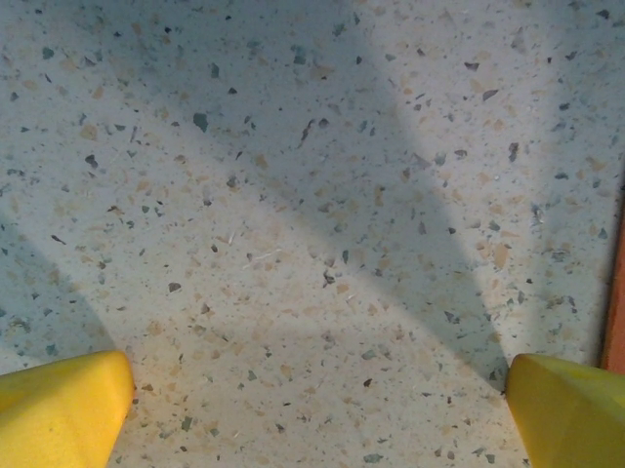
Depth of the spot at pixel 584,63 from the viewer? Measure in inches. The spot at pixel 584,63 sits about 3.4 inches away.
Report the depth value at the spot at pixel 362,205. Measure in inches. Roughly 3.5 inches from the viewpoint.
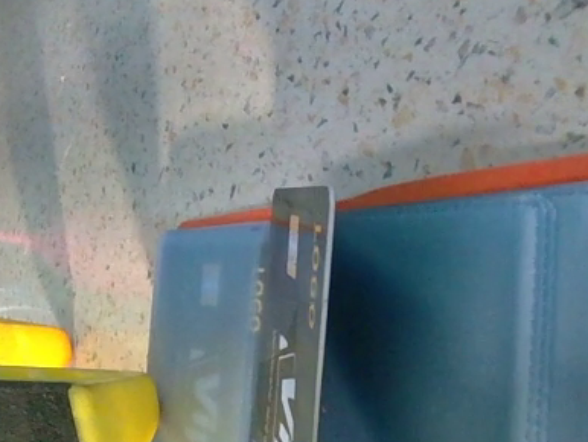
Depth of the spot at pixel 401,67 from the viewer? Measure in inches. The spot at pixel 401,67 sits about 5.1 inches away.
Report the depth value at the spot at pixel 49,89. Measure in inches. Roughly 13.4 inches from the viewpoint.
